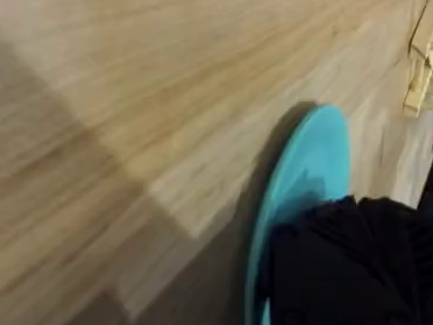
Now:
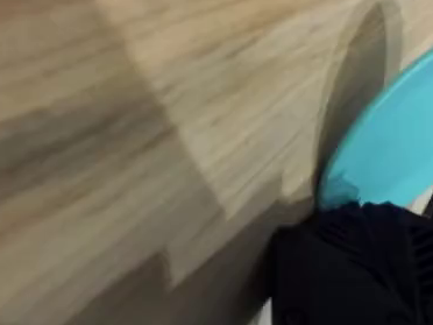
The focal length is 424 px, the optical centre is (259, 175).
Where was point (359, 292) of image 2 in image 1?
on the gripper
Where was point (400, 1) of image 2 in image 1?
[318, 89]
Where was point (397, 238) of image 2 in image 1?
on the gripper
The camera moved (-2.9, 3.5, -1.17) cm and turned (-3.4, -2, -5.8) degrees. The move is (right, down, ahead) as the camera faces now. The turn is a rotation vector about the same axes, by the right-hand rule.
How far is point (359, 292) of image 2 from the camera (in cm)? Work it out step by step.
In image 1: it moves with the camera, so can't triangulate
Depth by eye ≈ 13.5 cm
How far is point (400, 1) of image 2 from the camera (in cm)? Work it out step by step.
In image 1: (318, 89)
Lens distortion: small
With the camera's turn undone = (318, 89) rotated by (3.4, 2, 5.8) degrees = (344, 69)
Disparity in y = 69 - 1 = 68 px
Pixels from centre = 69 - 175 = -106 px
Depth = (focal length × move down - pixels from centre × move ahead) / disparity = (424 × 3.5 - (-106) × (-1.17)) / 68 = (1484 - 124.02) / 68 = 1359.98 / 68 = 20.0 cm
